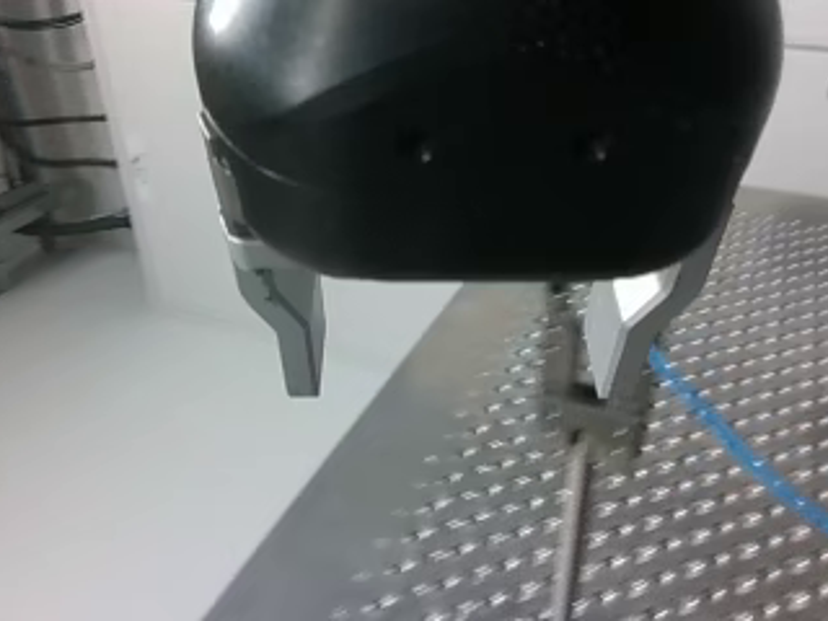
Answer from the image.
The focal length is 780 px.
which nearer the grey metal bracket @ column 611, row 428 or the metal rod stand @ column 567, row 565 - the grey metal bracket
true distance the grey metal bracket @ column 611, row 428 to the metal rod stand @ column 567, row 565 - 7.0 centimetres
